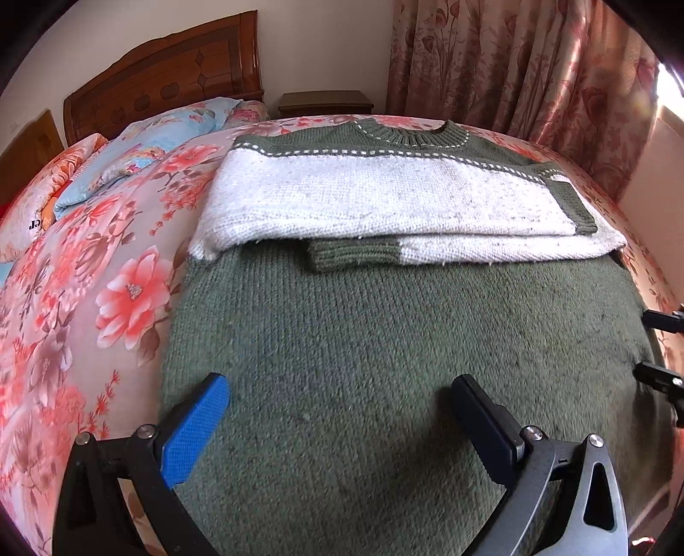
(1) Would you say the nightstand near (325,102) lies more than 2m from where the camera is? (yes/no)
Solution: no
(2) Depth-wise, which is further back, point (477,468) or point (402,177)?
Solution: point (402,177)
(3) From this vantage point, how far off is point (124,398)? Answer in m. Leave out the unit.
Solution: 0.106
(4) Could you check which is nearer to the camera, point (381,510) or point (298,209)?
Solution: point (381,510)
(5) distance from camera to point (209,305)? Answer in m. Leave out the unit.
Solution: 0.129
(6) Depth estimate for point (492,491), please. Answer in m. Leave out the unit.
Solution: 0.081
